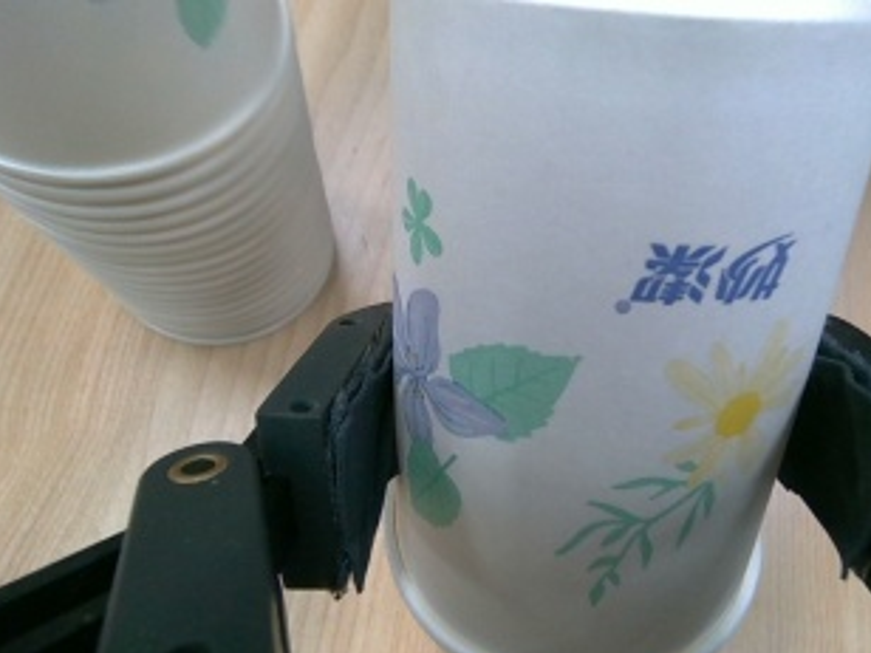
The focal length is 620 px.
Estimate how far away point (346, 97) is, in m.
0.237
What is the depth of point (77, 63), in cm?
9.4
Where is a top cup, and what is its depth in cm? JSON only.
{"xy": [94, 63], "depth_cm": 9.5}
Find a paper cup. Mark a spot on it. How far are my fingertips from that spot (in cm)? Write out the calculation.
Where the fingertips would meet: pixel (575, 350), depth ≈ 11.2 cm
Paper cup: pixel (637, 137), depth ≈ 5.3 cm
Forward = object depth − fingertip depth = 5.3 − 11.2 = -5.9 cm
Right of the fingertips ≈ 0.0 cm
Down from the fingertips ≈ -2.0 cm
Distance = √(forward² + right² + down²) = √((-5.9)² + 0.0² + (-2.0)²) = 6.2 cm
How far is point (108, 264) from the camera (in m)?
0.144
